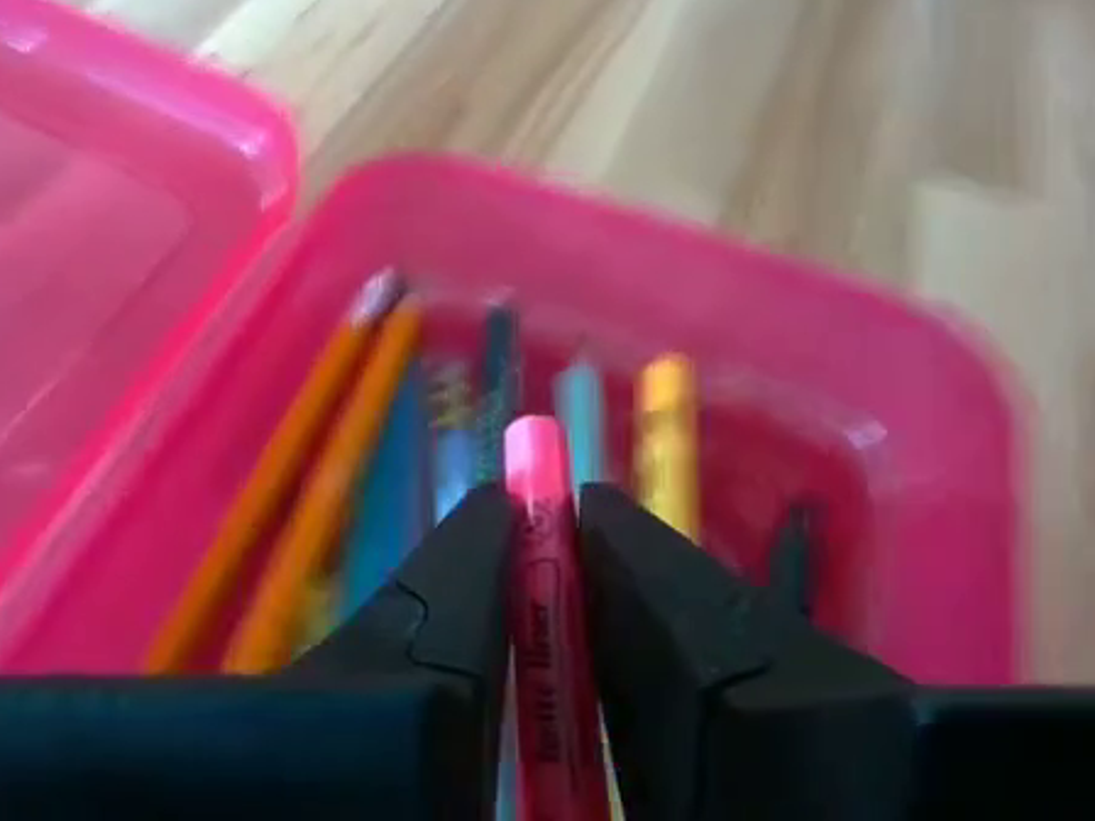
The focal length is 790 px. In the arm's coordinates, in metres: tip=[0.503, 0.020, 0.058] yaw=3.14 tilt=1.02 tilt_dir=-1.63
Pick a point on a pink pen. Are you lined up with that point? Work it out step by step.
Pink pen: at (538, 582)
Spot straight below the gripper: (555, 524)
Gap right in the picture ≈ -0.004 m
Gap up in the picture ≈ -0.016 m
Picture right, in the arm's axes = (cos(yaw), sin(yaw)) = (cos(3.14), sin(3.14)) = (-1.000, 0.002)
Picture up, in the arm's axes = (-sin(yaw), cos(yaw)) = (-0.002, -1.000)
Move = gap right · picture right + gap up · picture up = -0.004 · (-1.000, 0.002) + (-0.016) · (-0.002, -1.000) = (0.004, 0.016) m
Goal = tip + move = (0.503, 0.020) + (0.004, 0.016) = (0.507, 0.036) m
Length of the move = √(0.004² + 0.016²) = 0.016 m
Lined up (within 0.02 m)? 0.016 < 0.02, so yes
